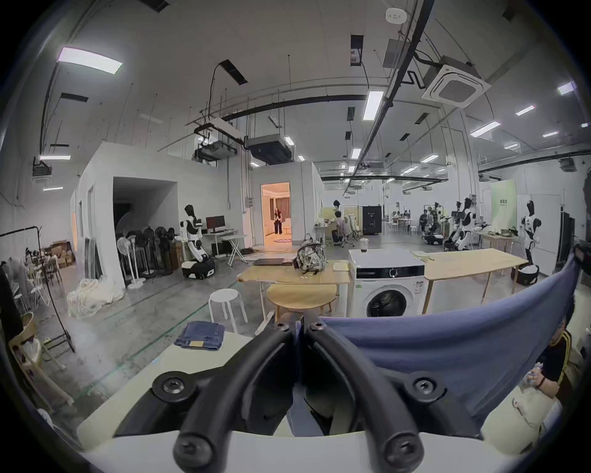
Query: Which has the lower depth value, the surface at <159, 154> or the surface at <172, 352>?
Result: The surface at <172, 352>
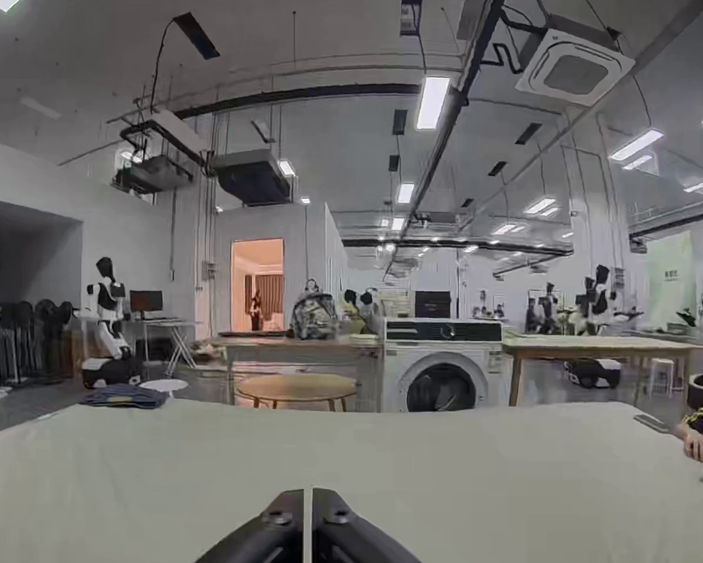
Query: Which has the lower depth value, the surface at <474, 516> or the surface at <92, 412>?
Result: The surface at <474, 516>
